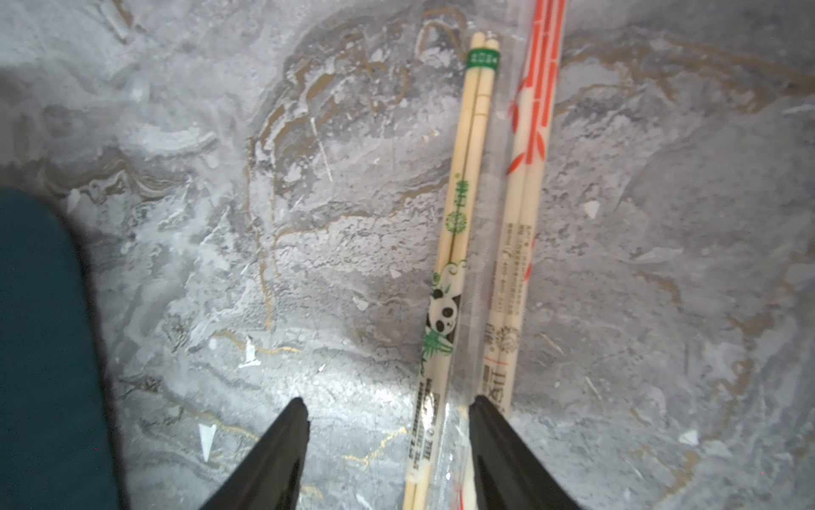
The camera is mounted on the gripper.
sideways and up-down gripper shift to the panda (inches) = 0.8 to the right, then 0.7 up
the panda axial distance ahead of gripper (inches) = 1.1
